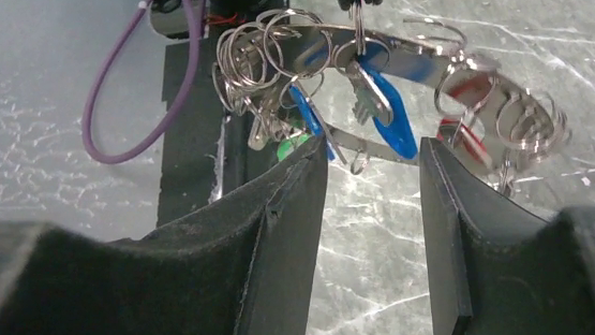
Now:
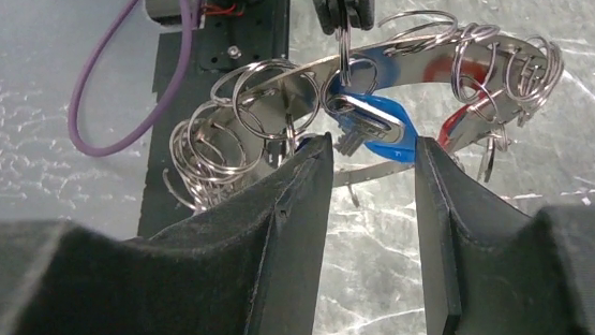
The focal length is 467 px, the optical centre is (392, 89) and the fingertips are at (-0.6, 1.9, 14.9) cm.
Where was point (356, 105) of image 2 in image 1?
[365, 78]
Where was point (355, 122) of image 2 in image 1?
[365, 96]
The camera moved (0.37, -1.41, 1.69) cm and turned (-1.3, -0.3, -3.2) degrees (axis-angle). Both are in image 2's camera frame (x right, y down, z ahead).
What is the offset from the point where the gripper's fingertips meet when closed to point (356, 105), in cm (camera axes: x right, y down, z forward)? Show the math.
In image 1: (365, 78)
Lens distortion: small
With the camera's turn undone = (365, 78) rotated by (1.3, 0.3, 3.2) degrees = (368, 66)
Parallax in y = 66 − 105 = -39 px
Pixels from centre = 66 − 89 = -23 px
Depth = (focal length × move down − pixels from centre × move ahead) ÷ parallax = (467 × (-1.41) − (-23) × 1.69) ÷ (-39) = (-658.47 − (-38.87)) ÷ (-39) = -619.6 ÷ (-39) = 15.9 cm
Right of the camera = (x − centre x) × depth ÷ focal length = (356 − 392) × 15.9 ÷ 467 = -1.2 cm
Down from the camera = (y − centre y) × depth ÷ focal length = (105 − 89) × 15.9 ÷ 467 = 0.5 cm
From the fingertips = (right, down, depth) − fingertips = (-1.2, 0.5, 15.9) − (-0.6, 1.9, 14.9) = (-0.6, -1.4, 1.0) cm
If I closed now, would that point be between the fingertips? no
